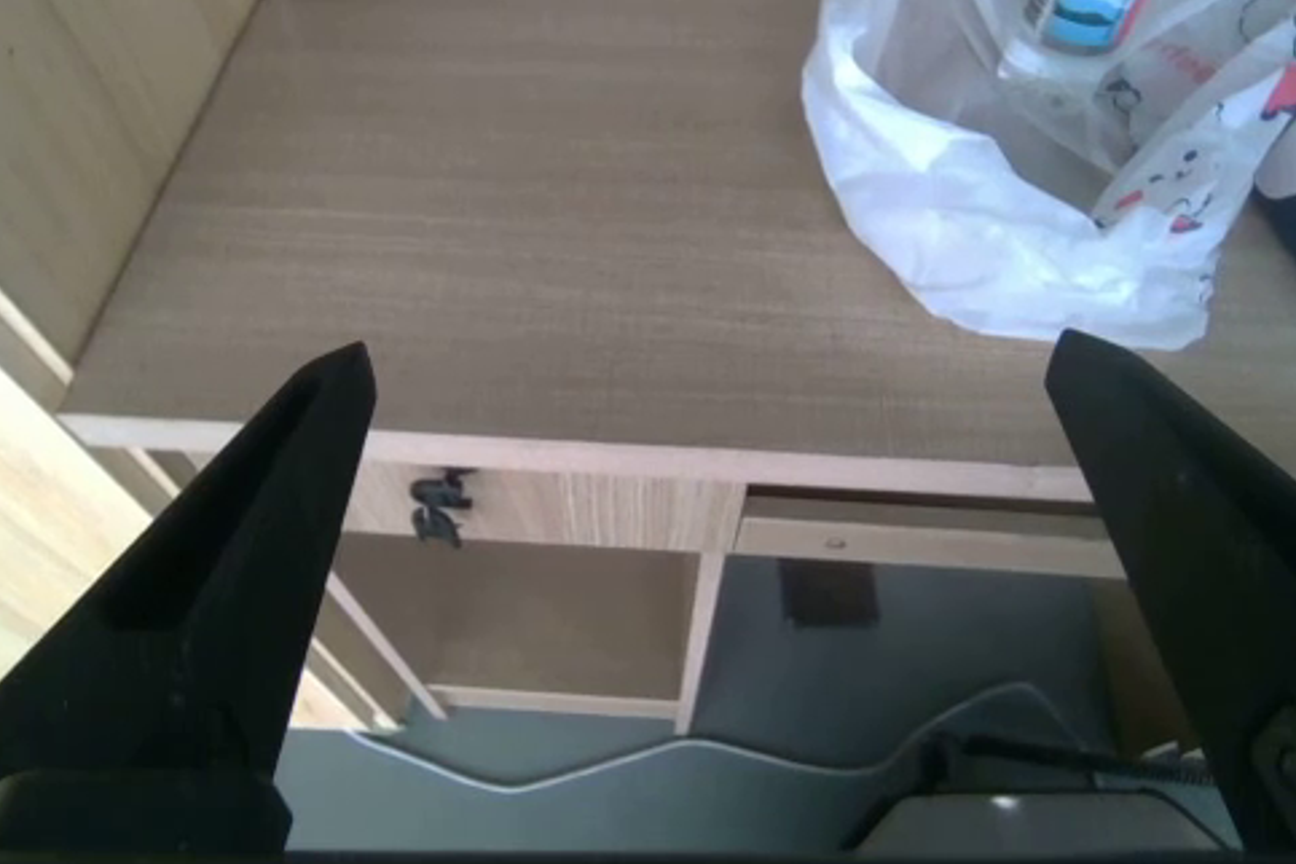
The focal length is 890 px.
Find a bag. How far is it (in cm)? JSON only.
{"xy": [961, 151], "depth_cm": 38.5}
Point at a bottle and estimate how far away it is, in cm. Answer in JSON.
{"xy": [1093, 12], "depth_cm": 44.7}
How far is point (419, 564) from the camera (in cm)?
87.2
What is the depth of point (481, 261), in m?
0.440
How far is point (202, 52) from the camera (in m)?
0.499
